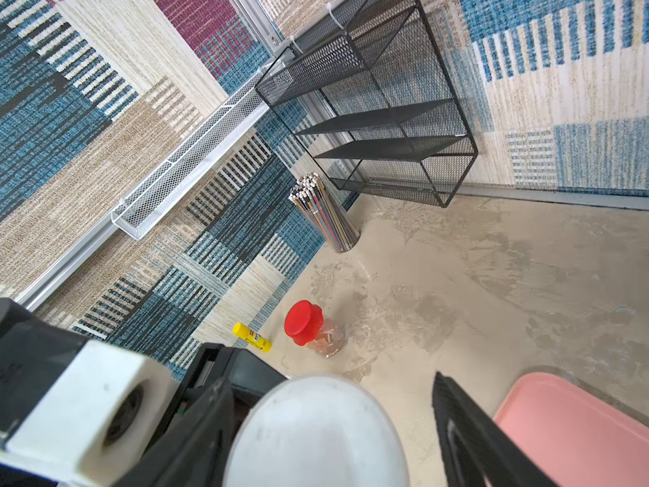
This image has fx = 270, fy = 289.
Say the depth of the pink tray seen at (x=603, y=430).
0.264 m.
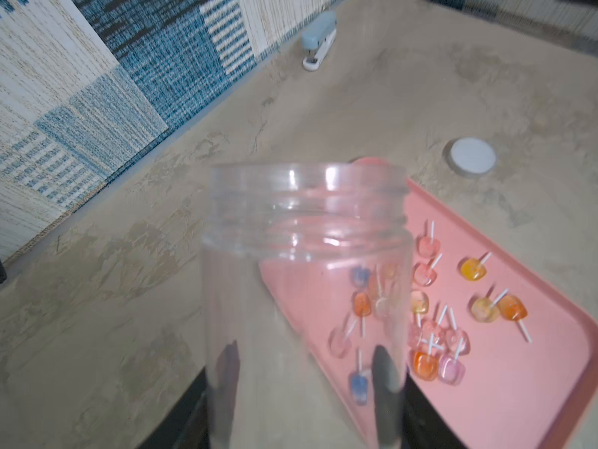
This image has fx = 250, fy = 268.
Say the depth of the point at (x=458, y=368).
0.232 m.
